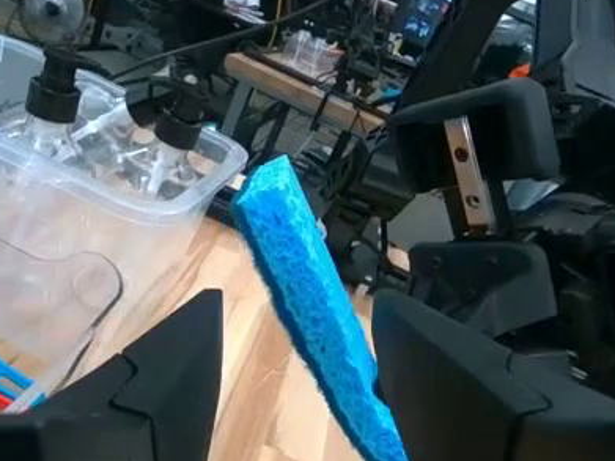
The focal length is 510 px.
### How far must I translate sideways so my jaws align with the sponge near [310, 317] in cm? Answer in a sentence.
The left/right displacement of the sponge near [310, 317] relative to the tool tip is 0.4 cm to the right.

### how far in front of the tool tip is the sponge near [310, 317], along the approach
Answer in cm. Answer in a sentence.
To be level with the sponge near [310, 317], the gripper must still advance 1.7 cm.

